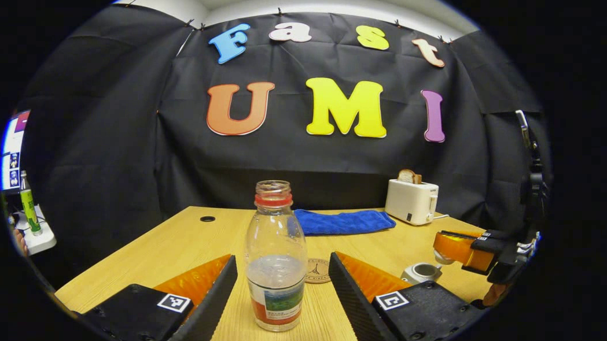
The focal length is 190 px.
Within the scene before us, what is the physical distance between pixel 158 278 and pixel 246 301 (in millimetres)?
163

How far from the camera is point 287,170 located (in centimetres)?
66.9

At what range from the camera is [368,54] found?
709mm

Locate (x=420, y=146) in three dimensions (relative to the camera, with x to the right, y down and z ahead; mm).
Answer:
(531, -129, 699)

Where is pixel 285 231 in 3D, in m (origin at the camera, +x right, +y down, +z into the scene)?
(-0.013, 0.053, 0.131)

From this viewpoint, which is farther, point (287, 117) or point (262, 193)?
point (287, 117)

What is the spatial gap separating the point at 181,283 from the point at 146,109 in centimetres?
82.8

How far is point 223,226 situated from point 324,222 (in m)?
0.292

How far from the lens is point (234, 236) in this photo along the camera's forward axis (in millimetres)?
410

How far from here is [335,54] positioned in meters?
0.699

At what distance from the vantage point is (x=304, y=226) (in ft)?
1.538

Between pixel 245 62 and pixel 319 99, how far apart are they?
1.371 feet

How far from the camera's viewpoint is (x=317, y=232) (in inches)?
18.04

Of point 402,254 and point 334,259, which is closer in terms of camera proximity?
point 334,259

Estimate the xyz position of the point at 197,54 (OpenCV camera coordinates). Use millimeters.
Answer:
(-530, -723, 660)

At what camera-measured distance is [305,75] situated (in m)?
0.690

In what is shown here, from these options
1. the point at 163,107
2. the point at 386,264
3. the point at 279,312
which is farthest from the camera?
the point at 163,107

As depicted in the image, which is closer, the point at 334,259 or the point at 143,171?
the point at 334,259

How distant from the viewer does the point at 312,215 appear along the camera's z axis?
0.546 m

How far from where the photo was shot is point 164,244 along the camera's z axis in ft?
0.974

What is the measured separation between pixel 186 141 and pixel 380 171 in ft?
2.639

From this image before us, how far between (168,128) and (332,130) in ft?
2.266

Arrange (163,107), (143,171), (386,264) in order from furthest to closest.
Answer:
1. (163,107)
2. (143,171)
3. (386,264)
